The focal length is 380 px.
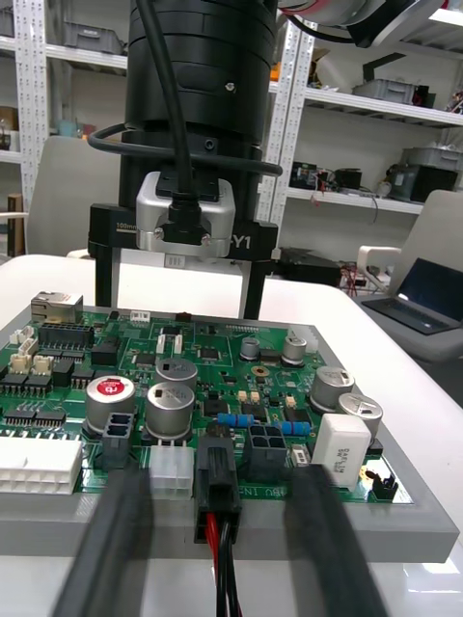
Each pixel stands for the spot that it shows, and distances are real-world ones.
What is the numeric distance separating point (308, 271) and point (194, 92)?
98.01 inches

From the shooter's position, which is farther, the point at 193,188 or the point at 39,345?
the point at 39,345

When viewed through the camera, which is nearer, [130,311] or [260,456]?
[260,456]

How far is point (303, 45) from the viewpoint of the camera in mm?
2175

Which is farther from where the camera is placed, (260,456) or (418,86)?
(418,86)

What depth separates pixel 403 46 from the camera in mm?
2690

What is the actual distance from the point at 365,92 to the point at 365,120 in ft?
0.680

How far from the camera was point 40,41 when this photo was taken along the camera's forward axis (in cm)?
202.5

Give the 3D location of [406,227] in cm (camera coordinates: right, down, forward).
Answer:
(134.4, -60.5, 283.9)

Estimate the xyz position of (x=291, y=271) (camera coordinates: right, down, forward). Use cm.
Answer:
(43.6, -24.6, 260.7)

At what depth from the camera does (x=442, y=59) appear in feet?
8.993

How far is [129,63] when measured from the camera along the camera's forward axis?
0.199 m

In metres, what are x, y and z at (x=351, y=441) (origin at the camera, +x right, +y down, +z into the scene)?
(0.041, 0.045, 0.126)

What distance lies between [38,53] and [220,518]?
262.6 cm

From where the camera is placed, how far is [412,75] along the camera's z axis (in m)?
2.742

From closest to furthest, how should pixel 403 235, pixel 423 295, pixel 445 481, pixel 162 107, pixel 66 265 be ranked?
pixel 162 107, pixel 445 481, pixel 66 265, pixel 423 295, pixel 403 235

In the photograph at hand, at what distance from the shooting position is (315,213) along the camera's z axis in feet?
9.026

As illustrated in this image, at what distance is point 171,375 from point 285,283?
0.743 m

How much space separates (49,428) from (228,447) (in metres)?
0.071

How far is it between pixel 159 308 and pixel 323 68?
2745 millimetres

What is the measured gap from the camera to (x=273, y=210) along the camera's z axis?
7.774 feet

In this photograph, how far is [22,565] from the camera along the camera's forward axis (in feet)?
0.401

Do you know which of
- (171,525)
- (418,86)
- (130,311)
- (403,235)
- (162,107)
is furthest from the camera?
(403,235)
